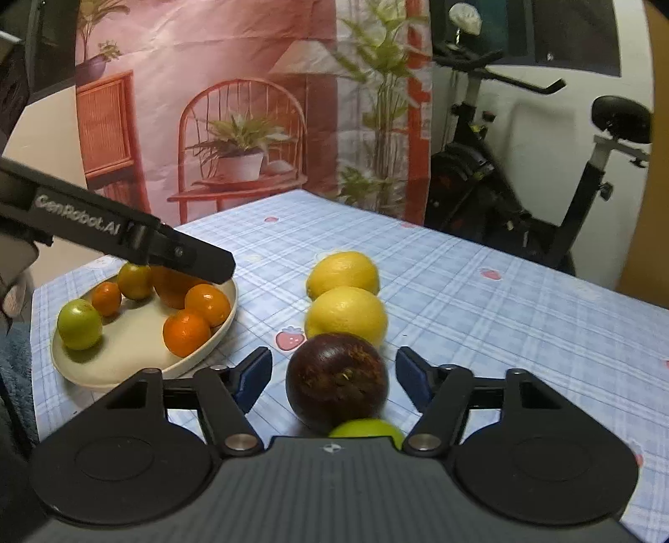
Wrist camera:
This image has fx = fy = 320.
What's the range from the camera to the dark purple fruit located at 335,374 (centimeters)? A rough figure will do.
13 cm
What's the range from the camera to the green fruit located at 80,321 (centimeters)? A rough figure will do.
21 cm
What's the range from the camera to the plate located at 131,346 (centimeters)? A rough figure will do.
23 cm
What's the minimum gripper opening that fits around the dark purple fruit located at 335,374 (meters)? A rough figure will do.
0.05 m
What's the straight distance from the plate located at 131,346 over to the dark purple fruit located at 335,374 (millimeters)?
203 mm
